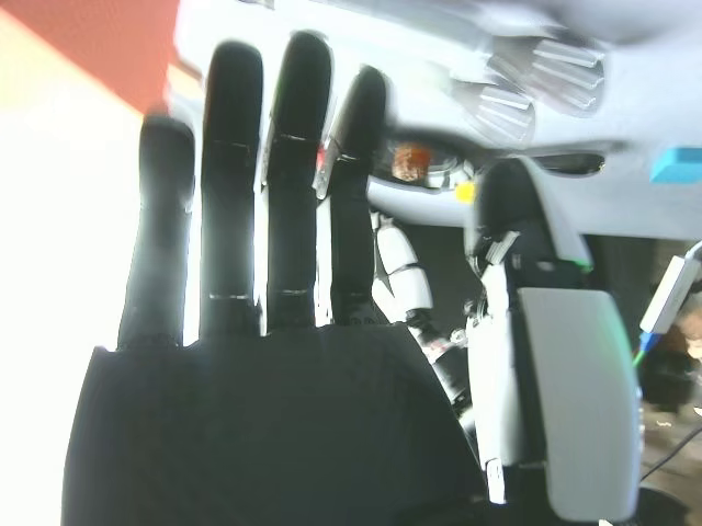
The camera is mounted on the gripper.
How much extra depth does point column 632, row 277 have over point column 414, row 57?
(1) 811 millimeters
(2) 393 millimeters

1

Of point column 438, row 76 and point column 627, row 309, which is a longer way from the camera?
(1) point column 438, row 76
(2) point column 627, row 309

2

Roughly how far is point column 414, row 57 from point column 627, row 309 in the actual scene?
(1) 2414 millimeters
(2) 4883 millimeters
(3) 1194 millimeters
(4) 9875 millimeters

3

Depth estimate for point column 346, row 38, please.
(1) 383 millimeters
(2) 251 millimeters

2

